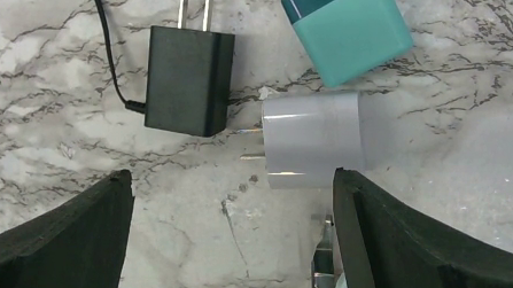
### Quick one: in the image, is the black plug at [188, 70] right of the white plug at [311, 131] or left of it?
Left

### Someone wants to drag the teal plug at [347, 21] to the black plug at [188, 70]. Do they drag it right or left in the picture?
Left

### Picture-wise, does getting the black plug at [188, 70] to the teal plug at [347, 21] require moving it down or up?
Up

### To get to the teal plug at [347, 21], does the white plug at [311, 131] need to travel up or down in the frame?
Up

